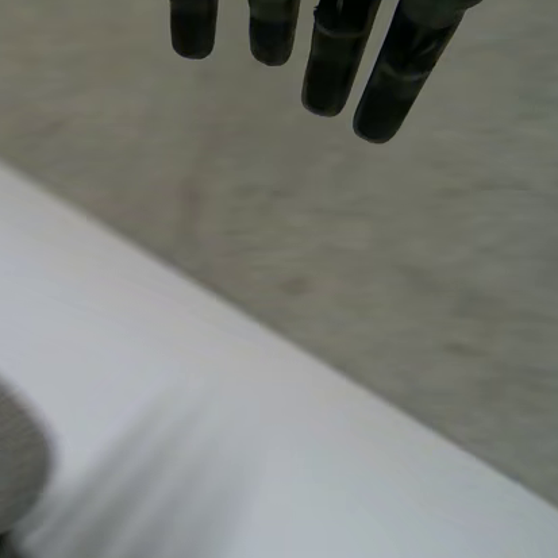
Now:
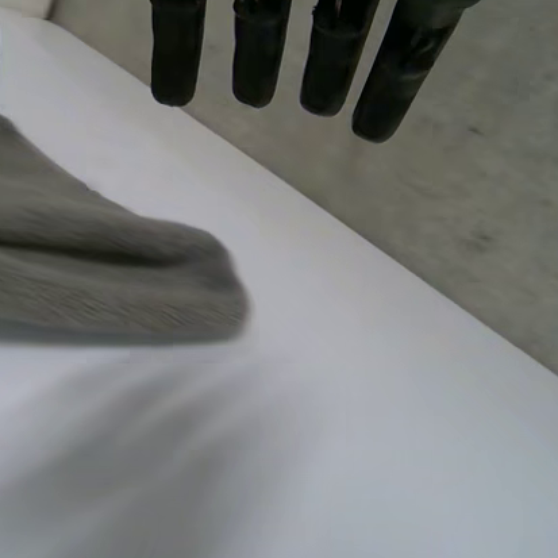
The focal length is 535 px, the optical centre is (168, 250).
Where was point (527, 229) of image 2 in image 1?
[329, 272]
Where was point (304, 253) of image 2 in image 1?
[150, 320]
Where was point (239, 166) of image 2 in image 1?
[88, 236]
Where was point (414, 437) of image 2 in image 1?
[247, 480]
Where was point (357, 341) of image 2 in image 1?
[198, 400]
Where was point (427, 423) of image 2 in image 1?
[258, 464]
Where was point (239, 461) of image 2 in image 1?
[96, 549]
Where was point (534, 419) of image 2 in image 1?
[345, 435]
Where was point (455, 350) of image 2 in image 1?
[283, 386]
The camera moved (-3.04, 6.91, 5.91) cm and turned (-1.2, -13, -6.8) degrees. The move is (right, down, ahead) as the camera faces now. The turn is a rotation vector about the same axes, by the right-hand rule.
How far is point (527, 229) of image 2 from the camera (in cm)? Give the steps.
In image 1: (329, 272)
Lens distortion: small
Without the rotation = (329, 272) rotated by (1.2, 13, 6.8) degrees = (470, 291)
Shift in y = 291 − 229 = 62 px
Pixels from centre = 291 − 250 = 41 px
Depth = (focal length × move down − pixels from centre × move ahead) ÷ shift = (535 × 6.91 − 41 × 5.91) ÷ 62 = (3696.85 − 242.31) ÷ 62 = 3454.54 ÷ 62 = 55.7 cm
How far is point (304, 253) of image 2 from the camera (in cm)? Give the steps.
In image 1: (150, 320)
Lens distortion: small
Without the rotation = (150, 320) rotated by (1.2, 13, 6.8) degrees = (265, 314)
Shift in y = 314 − 253 = 61 px
Pixels from centre = 314 − 250 = 64 px
Depth = (focal length × move down − pixels from centre × move ahead) ÷ shift = (535 × 6.91 − 64 × 5.91) ÷ 61 = (3696.85 − 378.24) ÷ 61 = 3318.61 ÷ 61 = 54.4 cm
